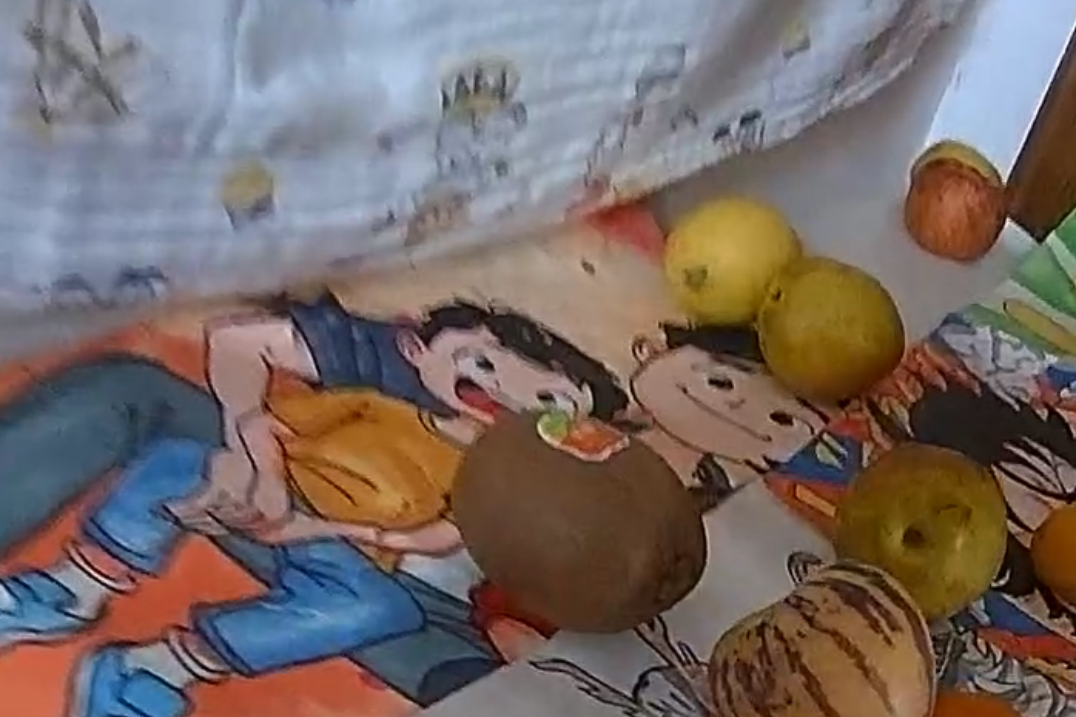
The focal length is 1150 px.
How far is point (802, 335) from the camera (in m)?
0.422
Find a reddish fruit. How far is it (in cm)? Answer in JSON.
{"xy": [956, 198], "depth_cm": 66.2}
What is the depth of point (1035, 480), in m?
0.456
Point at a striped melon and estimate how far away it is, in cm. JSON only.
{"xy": [820, 680], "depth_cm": 24.0}
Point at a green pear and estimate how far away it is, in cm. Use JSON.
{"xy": [925, 525], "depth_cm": 30.8}
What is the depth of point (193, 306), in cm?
32.1
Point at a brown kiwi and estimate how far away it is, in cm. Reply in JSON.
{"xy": [578, 540], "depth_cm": 25.9}
